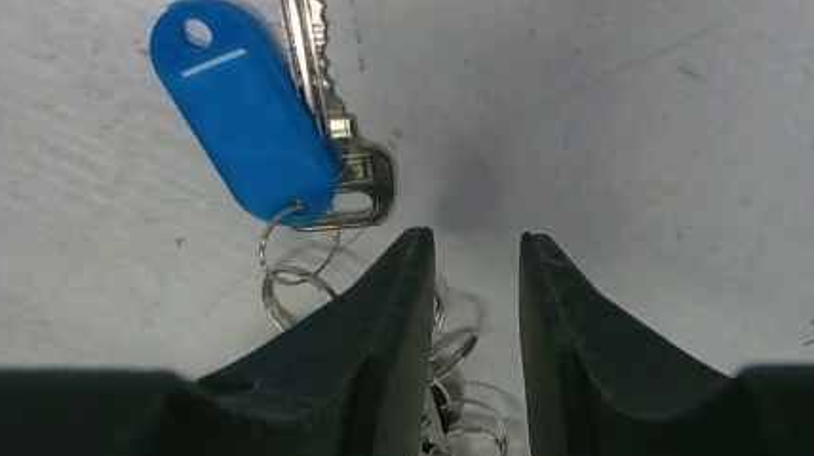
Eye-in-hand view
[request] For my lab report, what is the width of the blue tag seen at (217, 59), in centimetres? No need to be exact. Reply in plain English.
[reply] Side to side, the width of the blue tag seen at (217, 59) is about 2 centimetres.
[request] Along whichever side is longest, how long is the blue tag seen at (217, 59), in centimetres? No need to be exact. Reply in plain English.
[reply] Taking its longest dimension, the blue tag seen at (217, 59) measures about 5 centimetres.
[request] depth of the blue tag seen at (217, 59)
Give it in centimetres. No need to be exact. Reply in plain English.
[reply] The blue tag seen at (217, 59) sits 14 centimetres from the camera.
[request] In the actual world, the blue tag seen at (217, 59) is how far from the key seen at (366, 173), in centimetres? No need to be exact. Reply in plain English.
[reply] The blue tag seen at (217, 59) and the key seen at (366, 173) sit about 4 centimetres from each other.
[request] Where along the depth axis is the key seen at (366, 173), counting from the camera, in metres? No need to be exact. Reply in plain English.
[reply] From where the picture was taken, the key seen at (366, 173) is about 0.15 metres away.
